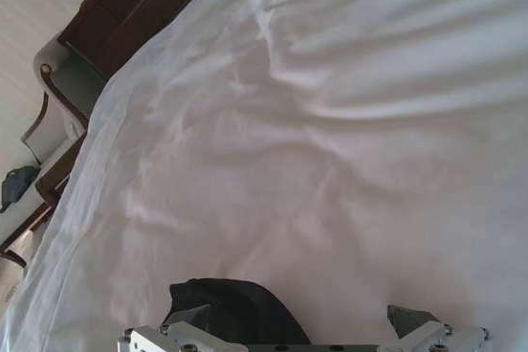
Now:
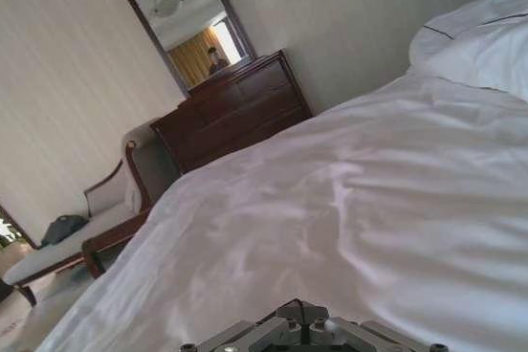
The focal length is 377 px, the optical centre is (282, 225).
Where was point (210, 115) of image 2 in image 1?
[120, 8]
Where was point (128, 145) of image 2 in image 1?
[42, 71]
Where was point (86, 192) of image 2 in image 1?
[24, 139]
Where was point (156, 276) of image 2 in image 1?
[105, 175]
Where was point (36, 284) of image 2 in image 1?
[18, 246]
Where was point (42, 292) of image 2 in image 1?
[27, 251]
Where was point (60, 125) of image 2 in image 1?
out of view
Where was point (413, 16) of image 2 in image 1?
out of view
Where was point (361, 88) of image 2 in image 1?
out of view
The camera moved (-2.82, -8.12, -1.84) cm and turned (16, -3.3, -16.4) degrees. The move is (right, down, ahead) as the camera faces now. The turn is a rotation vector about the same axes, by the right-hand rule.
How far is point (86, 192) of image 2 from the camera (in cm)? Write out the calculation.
Match in image 1: (24, 139)
Lens distortion: small
Corrected for the turn = (24, 139) rotated by (-16, 3.3, 16.4) degrees = (83, 185)
Disparity in y = 185 − 192 = -7 px, too small to triangulate
Estimated depth ≈ 358.1 cm
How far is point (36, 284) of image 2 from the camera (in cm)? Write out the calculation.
Match in image 1: (18, 246)
Lens distortion: small
Corrected for the turn = (18, 246) rotated by (-16, 3.3, 16.4) degrees = (32, 278)
Disparity in y = 278 − 284 = -6 px, too small to triangulate
Estimated depth ≈ 408.0 cm
